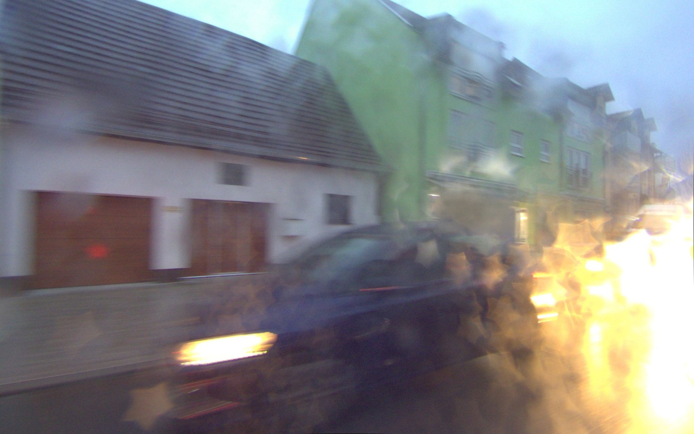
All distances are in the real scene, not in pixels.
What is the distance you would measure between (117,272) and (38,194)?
2287 millimetres

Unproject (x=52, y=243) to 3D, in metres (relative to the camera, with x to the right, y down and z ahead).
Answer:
(-6.66, 0.51, 7.98)

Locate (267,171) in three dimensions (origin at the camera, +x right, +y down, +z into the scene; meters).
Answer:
(-2.49, -1.39, 10.75)

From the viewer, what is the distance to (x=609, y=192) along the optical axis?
2773 cm

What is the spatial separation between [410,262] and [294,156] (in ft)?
27.5

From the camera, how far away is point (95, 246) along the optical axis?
846 cm

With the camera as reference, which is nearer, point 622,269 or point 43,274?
point 622,269

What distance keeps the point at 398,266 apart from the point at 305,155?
821cm

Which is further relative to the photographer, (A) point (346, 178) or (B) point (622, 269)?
(A) point (346, 178)

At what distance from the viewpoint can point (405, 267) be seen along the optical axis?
137 inches

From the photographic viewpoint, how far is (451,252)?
3.46 m

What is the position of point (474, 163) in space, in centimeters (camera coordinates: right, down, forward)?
(508, -219, 1448)

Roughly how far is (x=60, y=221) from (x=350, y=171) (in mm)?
8217

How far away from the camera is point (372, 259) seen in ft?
10.4

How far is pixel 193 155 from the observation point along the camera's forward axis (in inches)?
374

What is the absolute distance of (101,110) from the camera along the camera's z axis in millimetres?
8235

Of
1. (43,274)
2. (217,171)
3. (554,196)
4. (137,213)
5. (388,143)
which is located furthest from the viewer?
(554,196)

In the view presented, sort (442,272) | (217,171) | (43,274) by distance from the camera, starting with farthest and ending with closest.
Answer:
1. (217,171)
2. (43,274)
3. (442,272)

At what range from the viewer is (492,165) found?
15481mm

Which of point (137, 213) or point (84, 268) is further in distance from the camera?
point (137, 213)

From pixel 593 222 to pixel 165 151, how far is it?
23425 mm

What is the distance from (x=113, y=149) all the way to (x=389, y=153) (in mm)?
8742

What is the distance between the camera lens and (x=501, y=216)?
52.9 feet
